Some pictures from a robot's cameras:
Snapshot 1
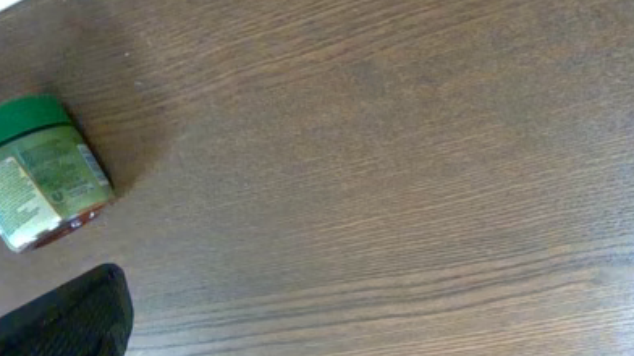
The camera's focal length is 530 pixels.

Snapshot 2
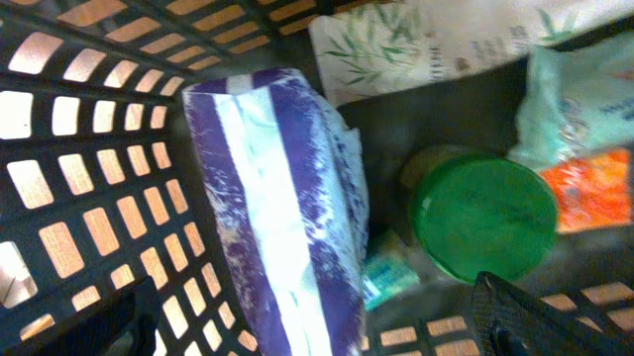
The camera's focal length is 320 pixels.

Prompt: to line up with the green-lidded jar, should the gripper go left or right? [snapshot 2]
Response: right

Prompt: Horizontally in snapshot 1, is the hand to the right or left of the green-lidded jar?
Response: right

